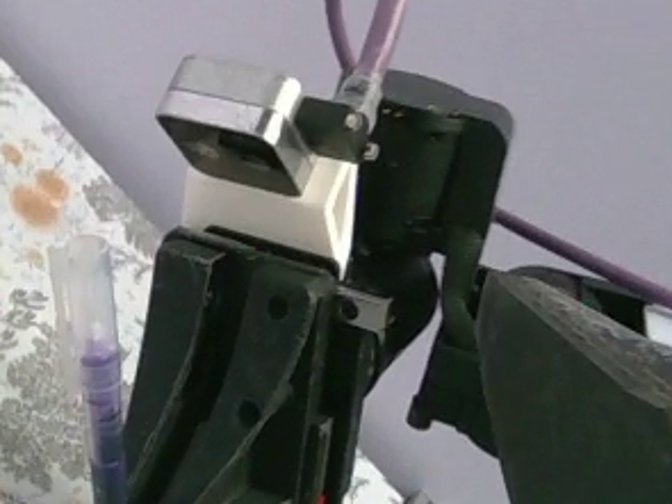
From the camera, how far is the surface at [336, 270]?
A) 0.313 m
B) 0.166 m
A
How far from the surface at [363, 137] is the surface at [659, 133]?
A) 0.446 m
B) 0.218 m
A
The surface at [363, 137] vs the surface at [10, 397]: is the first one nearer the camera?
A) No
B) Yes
B
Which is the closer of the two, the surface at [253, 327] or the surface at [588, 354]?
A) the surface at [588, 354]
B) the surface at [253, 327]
A
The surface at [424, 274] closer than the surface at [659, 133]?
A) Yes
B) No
A
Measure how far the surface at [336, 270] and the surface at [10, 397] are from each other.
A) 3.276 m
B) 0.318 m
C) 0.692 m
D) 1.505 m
B
